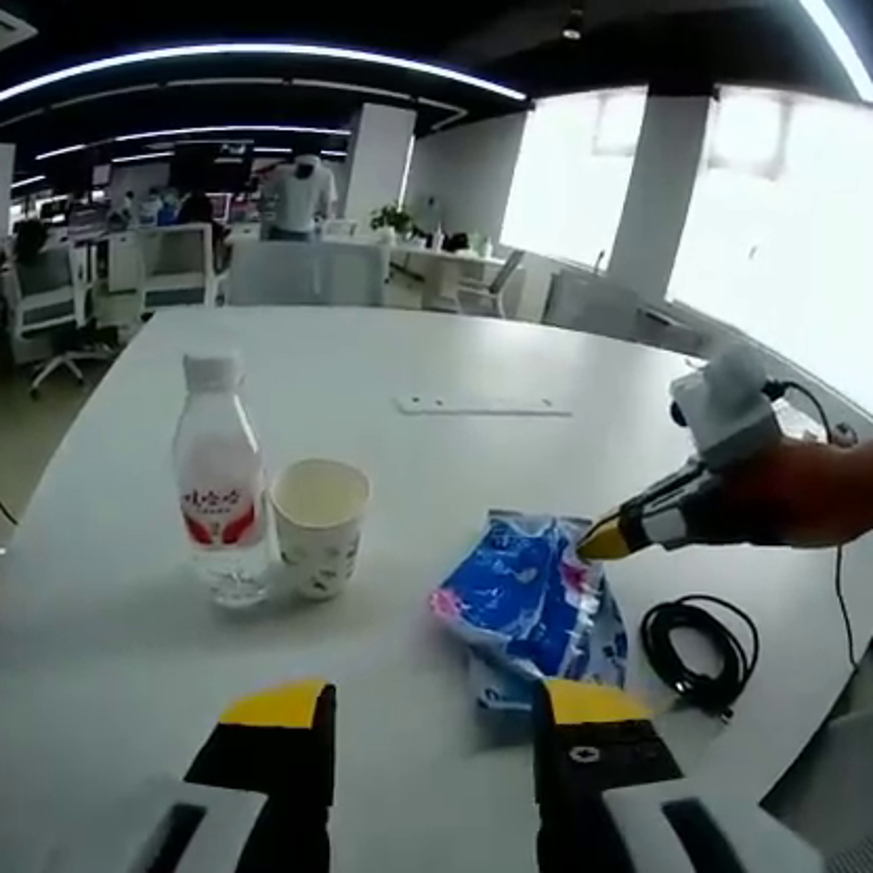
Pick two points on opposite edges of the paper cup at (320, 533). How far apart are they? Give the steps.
Actual span ≈ 9.7 cm
Endpoints: (320, 460), (320, 599)
Span in pixels = 599 − 460 = 139 px
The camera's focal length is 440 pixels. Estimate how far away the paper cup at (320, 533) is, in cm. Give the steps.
Depth = focal length × actual span / span in pixels = 440 × 9.7 / 139 = 30.7 cm
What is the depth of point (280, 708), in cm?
9.2
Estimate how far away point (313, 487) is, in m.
0.297
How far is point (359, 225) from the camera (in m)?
4.293
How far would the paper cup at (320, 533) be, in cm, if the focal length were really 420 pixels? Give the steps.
Depth = focal length × actual span / span in pixels = 420 × 9.7 / 139 = 29.3 cm
